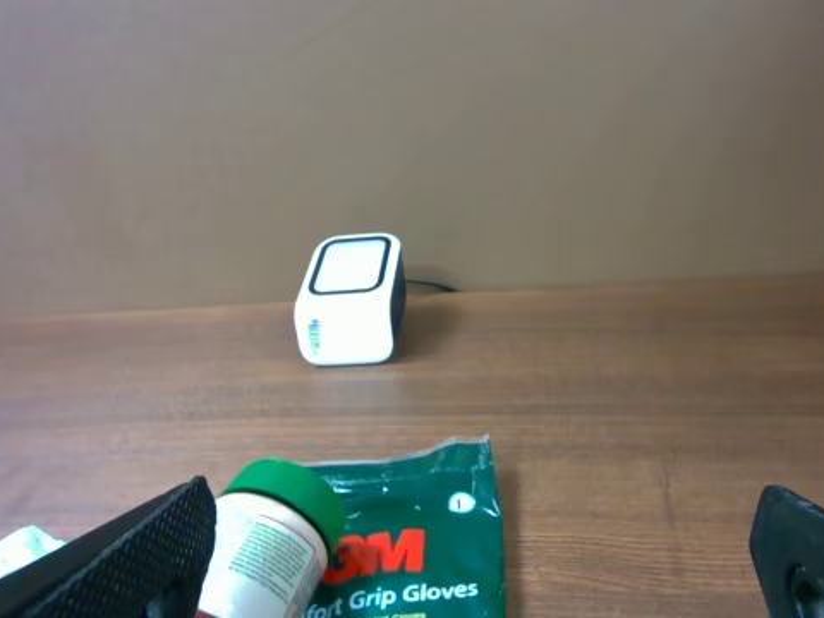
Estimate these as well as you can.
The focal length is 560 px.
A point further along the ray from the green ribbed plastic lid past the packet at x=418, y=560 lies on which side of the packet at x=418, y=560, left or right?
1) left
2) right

2) right

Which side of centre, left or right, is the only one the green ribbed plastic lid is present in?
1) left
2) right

1) left

